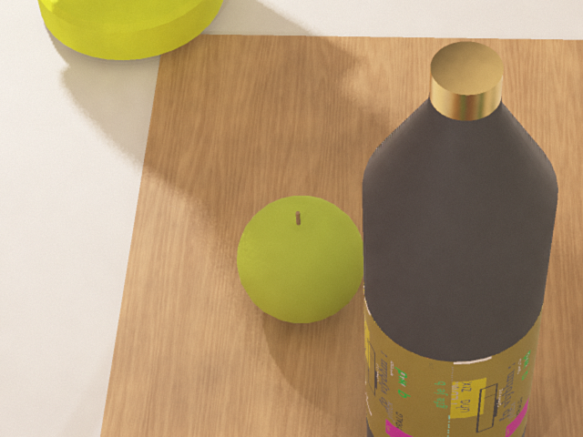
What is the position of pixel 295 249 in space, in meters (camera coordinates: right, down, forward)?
(0.002, 0.018, 0.892)

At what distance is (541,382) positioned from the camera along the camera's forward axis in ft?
2.984

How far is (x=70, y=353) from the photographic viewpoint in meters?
0.941

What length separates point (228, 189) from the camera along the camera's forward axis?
100.8 cm

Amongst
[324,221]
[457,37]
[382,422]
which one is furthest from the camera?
[457,37]

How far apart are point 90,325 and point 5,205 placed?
11.4 cm

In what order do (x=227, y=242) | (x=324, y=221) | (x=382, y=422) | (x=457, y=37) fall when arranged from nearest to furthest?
(x=382, y=422) < (x=324, y=221) < (x=227, y=242) < (x=457, y=37)

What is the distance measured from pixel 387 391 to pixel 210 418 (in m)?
0.152

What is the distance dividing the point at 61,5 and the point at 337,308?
1.019 feet

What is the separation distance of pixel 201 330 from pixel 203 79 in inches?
8.07

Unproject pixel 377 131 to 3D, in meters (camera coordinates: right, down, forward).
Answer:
(0.057, -0.057, 1.032)

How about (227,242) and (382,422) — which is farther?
(227,242)

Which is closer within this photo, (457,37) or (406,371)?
(406,371)

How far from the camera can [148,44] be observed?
1067mm

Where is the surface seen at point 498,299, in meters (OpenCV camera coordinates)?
(0.093, 0.036, 0.703)

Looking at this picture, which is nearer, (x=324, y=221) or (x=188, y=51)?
(x=324, y=221)

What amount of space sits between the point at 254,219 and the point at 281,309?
0.055 meters

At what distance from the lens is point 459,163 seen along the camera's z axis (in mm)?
658

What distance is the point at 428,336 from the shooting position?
0.727 metres

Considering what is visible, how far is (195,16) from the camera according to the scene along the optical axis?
3.522ft

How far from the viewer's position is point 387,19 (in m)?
1.098

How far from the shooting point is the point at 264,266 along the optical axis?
89.7 cm

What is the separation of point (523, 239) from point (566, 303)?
273 millimetres
